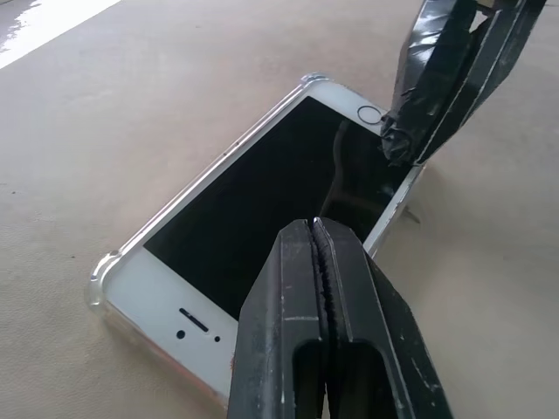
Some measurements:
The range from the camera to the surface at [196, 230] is 109 mm.
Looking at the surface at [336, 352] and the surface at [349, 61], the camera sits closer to the surface at [336, 352].
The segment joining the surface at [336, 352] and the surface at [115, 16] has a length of 183 mm.
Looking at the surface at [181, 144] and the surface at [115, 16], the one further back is the surface at [115, 16].
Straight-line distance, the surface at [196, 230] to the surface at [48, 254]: 43 mm.
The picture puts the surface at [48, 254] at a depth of 100 mm.
